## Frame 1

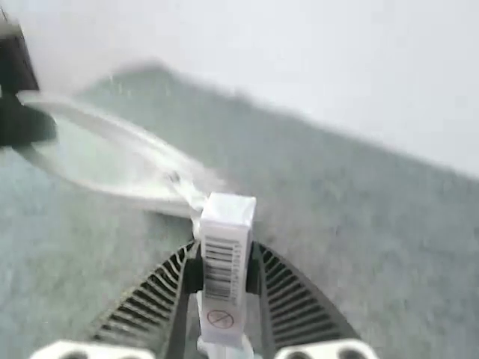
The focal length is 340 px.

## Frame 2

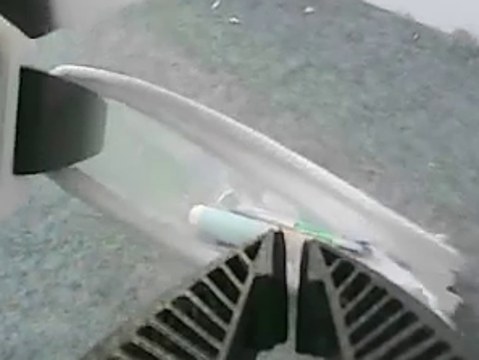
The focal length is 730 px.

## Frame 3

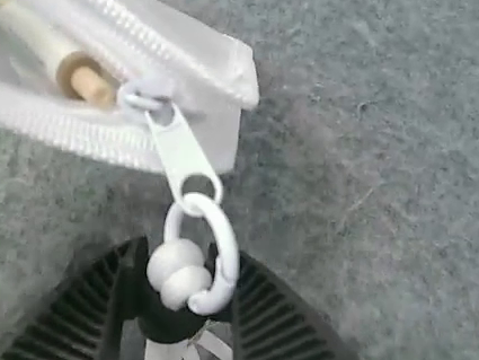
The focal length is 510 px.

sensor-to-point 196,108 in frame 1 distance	19.7 inches
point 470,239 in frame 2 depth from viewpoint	18.6 inches
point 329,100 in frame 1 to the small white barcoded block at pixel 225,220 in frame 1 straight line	15.5 inches
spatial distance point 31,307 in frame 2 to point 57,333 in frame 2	1.0 inches
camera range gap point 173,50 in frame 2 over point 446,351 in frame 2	23.2 inches
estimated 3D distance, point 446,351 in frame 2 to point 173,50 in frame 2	24.2 inches
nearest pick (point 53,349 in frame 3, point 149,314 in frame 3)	point 53,349 in frame 3
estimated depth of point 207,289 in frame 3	4.6 inches
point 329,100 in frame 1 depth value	18.4 inches
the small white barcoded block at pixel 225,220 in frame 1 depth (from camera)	4.4 inches
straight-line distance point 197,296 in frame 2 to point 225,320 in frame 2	0.2 inches
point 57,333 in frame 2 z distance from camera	16.1 inches
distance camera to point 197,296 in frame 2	4.6 inches
